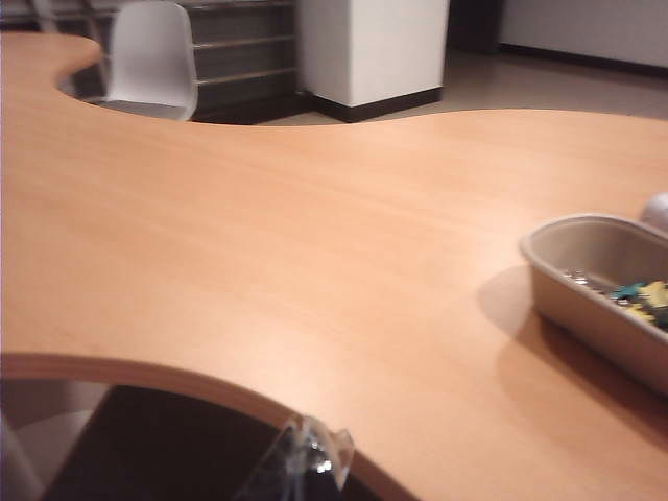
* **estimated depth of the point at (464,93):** 3.71 meters
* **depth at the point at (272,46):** 3.05 meters
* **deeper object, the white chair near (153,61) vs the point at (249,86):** The point at (249,86)
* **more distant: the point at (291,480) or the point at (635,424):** The point at (635,424)
